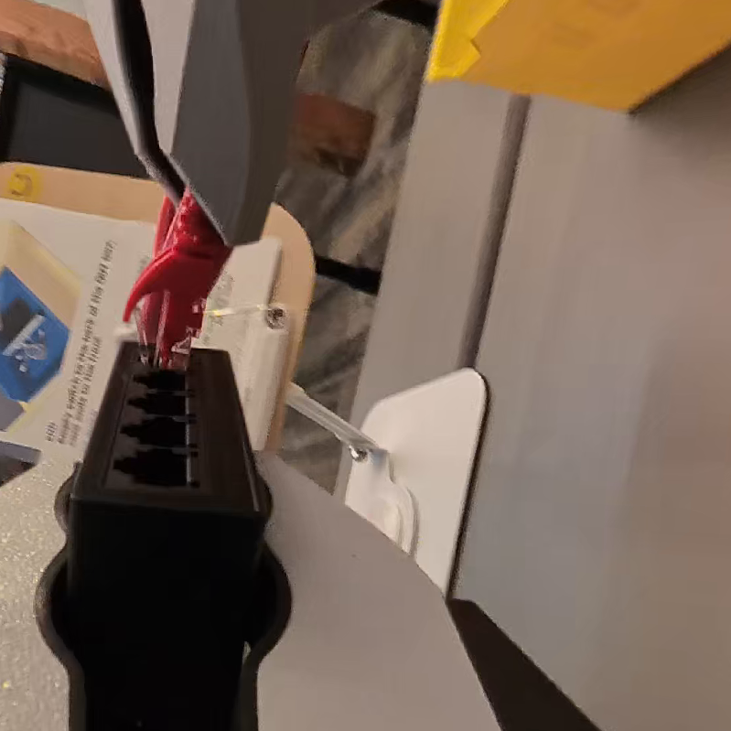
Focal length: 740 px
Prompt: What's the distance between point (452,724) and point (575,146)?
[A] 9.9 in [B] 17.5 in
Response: [B] 17.5 in

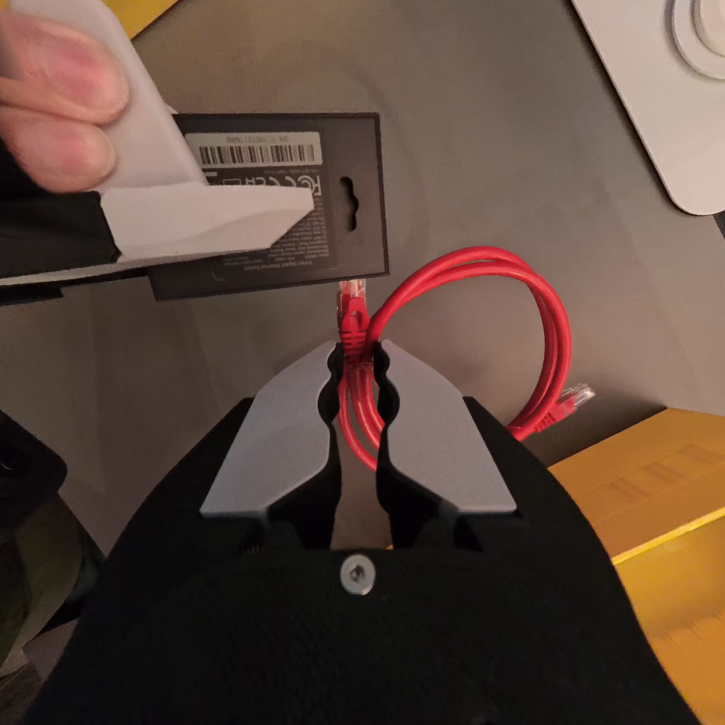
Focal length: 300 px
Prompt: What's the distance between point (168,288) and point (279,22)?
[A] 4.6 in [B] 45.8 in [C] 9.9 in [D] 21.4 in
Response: [C] 9.9 in

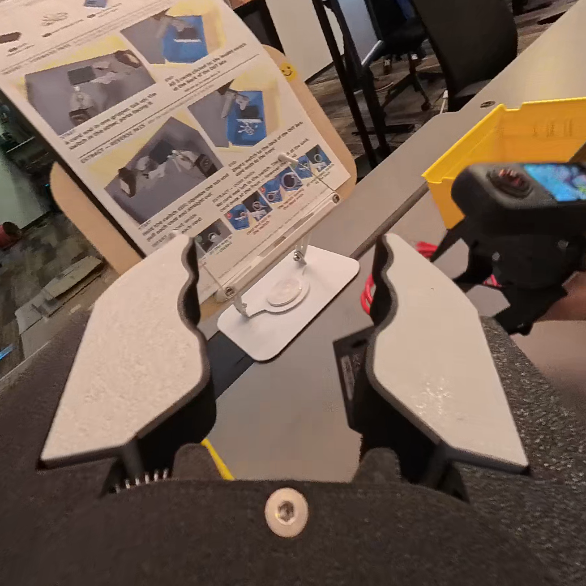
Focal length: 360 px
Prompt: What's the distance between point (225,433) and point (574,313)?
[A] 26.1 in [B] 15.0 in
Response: [B] 15.0 in

